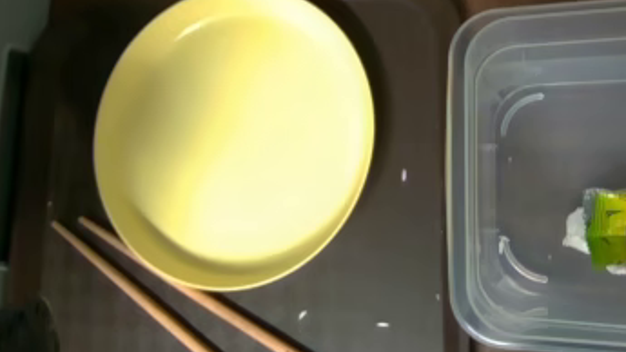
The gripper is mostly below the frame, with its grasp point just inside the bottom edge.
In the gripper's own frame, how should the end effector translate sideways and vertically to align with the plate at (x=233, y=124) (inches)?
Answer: To center the plate at (x=233, y=124) on the tool axis, the gripper moves 3 inches to the left and 3 inches down.
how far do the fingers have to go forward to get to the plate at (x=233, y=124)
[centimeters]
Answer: I'd say 27 centimeters.
